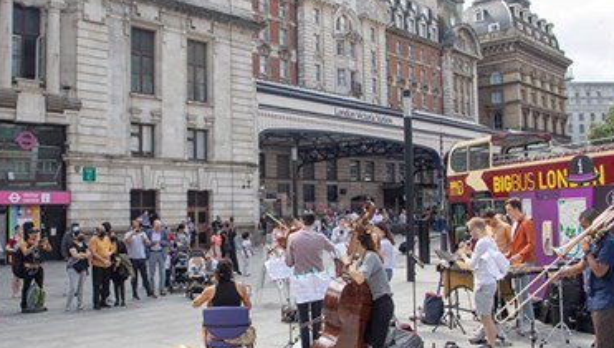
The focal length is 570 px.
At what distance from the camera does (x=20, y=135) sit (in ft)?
78.9

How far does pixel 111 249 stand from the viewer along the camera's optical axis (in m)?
13.5

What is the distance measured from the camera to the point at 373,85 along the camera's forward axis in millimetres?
56415

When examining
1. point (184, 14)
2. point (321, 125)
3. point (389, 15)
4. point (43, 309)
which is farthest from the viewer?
point (389, 15)

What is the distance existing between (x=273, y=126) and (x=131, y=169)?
982 centimetres

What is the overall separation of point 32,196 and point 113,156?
169 inches

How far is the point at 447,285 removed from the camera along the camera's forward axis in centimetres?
1054

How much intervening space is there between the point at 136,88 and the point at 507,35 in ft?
199

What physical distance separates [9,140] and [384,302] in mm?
22410

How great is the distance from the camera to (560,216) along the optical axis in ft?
50.9

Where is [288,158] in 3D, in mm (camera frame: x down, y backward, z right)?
(-1297, -47657, -1602)

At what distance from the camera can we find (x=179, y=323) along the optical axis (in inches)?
437

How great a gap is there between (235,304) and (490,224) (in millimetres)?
5763

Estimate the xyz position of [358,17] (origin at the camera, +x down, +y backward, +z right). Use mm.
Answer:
(-14798, -55098, 4728)

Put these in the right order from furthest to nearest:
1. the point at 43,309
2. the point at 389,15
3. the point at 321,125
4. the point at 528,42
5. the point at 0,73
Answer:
the point at 528,42, the point at 389,15, the point at 321,125, the point at 0,73, the point at 43,309

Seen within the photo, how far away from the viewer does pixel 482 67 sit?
263 ft

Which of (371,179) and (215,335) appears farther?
(371,179)

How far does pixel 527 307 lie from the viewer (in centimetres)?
901

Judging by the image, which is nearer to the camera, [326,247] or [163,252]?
[326,247]

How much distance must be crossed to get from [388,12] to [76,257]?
51.0 metres

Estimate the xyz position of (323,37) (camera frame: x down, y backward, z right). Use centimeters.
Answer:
(-1219, -5170, 137)

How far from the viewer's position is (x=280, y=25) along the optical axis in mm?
48863
